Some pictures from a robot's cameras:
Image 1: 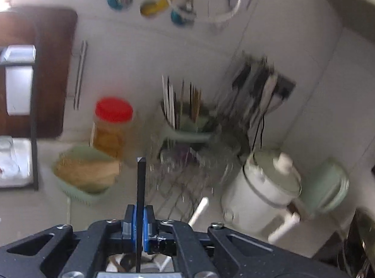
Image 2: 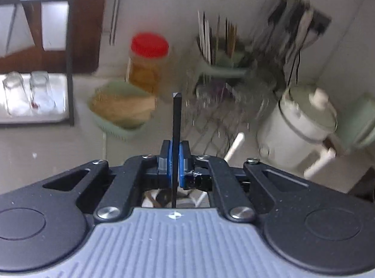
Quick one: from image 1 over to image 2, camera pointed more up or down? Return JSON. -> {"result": "down"}
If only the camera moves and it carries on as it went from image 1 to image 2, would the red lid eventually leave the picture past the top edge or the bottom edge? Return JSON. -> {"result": "the top edge"}
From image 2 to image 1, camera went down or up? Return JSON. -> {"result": "up"}
